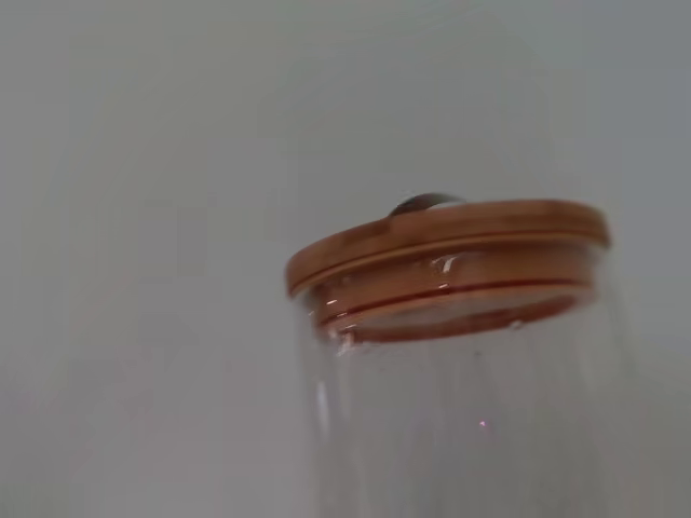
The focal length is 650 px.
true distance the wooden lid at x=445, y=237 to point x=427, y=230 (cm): 0.8
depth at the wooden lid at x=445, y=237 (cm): 24.9
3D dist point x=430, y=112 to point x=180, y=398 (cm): 39.5
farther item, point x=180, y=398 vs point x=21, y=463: point x=21, y=463
